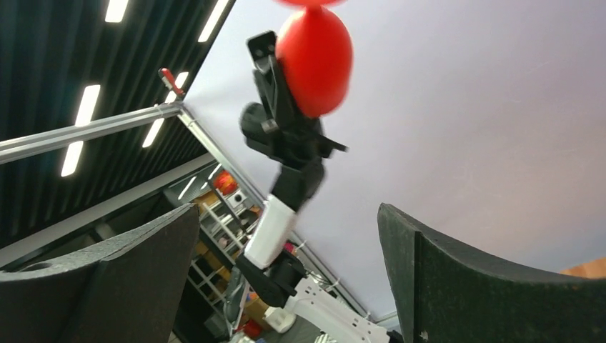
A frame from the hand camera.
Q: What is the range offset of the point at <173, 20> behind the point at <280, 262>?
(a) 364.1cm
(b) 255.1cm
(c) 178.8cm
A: (c)
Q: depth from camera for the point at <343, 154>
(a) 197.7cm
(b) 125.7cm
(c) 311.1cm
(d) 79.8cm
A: (d)
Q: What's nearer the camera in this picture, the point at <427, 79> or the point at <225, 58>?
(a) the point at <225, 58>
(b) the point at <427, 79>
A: (b)
